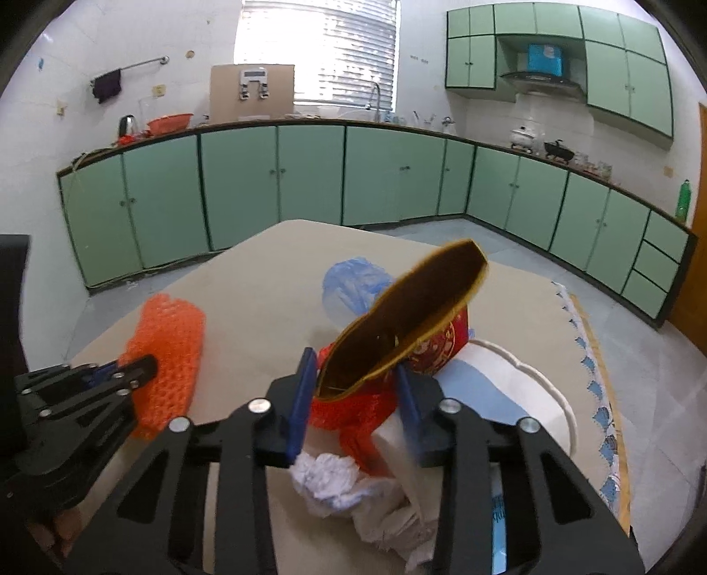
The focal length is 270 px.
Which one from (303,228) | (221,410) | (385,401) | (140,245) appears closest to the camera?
(385,401)

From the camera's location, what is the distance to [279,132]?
1280 mm

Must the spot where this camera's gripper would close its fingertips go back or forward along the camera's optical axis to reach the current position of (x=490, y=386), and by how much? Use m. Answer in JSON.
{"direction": "back", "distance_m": 0.026}

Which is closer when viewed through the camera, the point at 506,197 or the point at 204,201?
the point at 204,201

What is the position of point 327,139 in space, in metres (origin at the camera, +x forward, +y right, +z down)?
(1.438, -0.171, -0.895)

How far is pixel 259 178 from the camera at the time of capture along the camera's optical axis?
4.480ft

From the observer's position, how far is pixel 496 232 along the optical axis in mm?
2169

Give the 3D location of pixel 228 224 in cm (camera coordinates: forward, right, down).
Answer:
(139.7, -72.6, -37.1)

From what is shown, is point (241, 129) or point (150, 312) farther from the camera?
point (241, 129)

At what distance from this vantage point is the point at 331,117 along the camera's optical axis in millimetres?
1415

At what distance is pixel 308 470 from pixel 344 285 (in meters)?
0.152

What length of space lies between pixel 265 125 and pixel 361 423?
1528 mm

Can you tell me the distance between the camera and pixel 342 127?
143.9cm

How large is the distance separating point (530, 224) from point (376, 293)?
222.6 centimetres

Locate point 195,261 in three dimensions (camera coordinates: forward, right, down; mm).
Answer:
(1390, -939, -164)

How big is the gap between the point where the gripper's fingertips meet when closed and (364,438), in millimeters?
47

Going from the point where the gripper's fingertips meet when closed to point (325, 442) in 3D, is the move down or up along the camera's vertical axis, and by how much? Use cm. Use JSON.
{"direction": "down", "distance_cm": 6.6}

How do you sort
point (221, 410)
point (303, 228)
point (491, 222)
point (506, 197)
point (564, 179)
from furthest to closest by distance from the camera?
point (491, 222) → point (506, 197) → point (564, 179) → point (303, 228) → point (221, 410)

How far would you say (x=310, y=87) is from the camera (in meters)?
1.644

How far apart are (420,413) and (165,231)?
5.232 feet

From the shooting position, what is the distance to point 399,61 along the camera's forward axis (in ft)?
5.923

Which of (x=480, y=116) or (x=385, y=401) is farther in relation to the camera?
(x=480, y=116)

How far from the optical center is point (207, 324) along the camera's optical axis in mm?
251

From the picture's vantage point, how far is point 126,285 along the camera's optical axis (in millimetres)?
1156

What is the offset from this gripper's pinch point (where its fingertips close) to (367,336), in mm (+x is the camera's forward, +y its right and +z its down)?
(-16, 4, -16)

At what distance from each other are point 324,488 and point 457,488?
0.068 metres

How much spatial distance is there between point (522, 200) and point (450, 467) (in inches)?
93.12
